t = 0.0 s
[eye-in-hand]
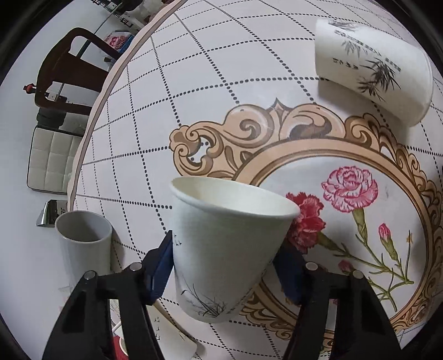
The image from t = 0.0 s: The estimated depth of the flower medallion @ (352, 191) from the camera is 9.9 centimeters.
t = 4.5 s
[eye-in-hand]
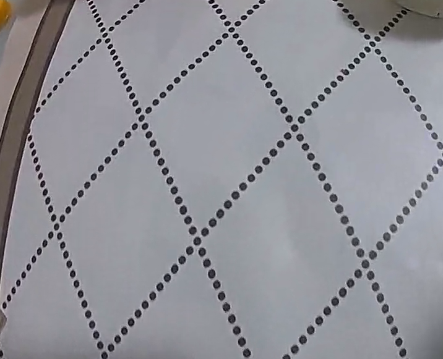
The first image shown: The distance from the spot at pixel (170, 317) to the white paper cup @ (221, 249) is 17.5 centimeters.
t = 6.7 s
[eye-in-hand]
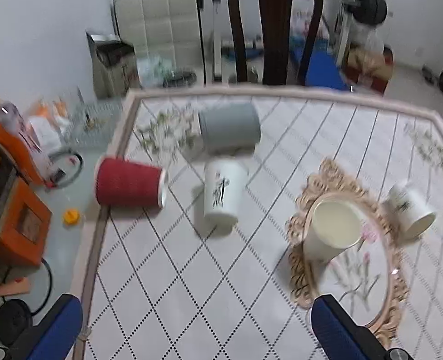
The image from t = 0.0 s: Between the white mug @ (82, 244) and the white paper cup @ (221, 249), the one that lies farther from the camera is the white mug.
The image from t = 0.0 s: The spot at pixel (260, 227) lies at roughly 6.8 centimeters from the camera.
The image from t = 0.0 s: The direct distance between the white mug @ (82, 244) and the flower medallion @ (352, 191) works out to 25.8 centimeters.
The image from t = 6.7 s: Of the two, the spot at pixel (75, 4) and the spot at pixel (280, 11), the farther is the spot at pixel (280, 11).
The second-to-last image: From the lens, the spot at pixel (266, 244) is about 14.5 centimeters away.
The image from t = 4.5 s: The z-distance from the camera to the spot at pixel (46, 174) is 17.1 centimeters.
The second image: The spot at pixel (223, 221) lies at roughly 15.1 centimeters from the camera.
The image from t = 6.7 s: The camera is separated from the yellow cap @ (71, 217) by 44.1 centimeters.
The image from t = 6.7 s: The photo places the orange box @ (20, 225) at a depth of 35.1 centimeters.
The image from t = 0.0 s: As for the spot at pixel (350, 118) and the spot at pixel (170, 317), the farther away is the spot at pixel (170, 317).
